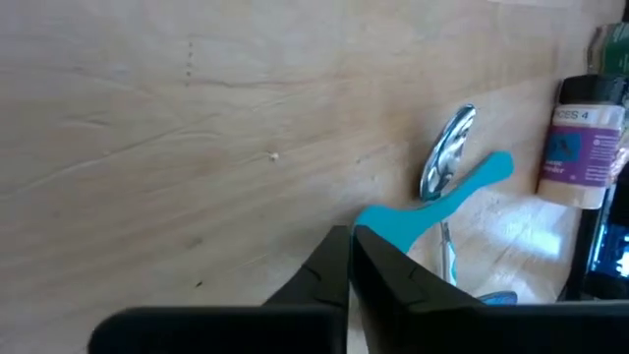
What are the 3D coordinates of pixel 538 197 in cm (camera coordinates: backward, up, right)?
(-29.4, -1.5, 20.6)

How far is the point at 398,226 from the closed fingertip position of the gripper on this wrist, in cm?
3.5

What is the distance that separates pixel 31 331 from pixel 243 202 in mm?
50

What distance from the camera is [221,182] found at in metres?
0.083

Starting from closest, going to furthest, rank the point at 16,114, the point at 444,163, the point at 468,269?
the point at 16,114 → the point at 444,163 → the point at 468,269

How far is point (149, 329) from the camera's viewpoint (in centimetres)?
3.6

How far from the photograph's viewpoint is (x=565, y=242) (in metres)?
0.458

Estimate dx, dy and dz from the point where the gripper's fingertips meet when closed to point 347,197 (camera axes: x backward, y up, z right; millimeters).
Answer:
(-8, 13, 1)

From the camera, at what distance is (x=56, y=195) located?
6.1cm

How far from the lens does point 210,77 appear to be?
76 millimetres

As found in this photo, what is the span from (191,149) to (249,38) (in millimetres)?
32

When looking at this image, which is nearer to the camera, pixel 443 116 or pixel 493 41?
pixel 443 116

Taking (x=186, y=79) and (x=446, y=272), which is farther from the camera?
(x=446, y=272)

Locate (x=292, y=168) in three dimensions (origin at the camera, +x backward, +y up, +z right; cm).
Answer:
(-9.8, 0.4, -0.8)

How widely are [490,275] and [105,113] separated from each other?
273 millimetres

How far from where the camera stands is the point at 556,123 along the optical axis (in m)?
0.272

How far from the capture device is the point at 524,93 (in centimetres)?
22.0

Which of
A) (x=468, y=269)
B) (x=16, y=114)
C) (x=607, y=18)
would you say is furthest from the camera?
(x=607, y=18)

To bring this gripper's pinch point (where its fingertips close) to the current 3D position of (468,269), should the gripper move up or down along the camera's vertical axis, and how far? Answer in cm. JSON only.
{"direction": "down", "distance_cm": 4.1}

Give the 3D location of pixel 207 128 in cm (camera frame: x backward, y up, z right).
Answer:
(-7.8, 1.3, -2.7)

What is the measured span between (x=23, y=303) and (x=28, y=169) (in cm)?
2.6

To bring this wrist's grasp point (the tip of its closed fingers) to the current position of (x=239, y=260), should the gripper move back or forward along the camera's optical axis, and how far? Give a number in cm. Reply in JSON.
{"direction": "back", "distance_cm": 1.8}

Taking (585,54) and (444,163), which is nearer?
(444,163)

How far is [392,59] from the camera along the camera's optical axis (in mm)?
120

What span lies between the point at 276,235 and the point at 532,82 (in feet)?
0.753

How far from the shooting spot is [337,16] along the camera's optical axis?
0.322ft
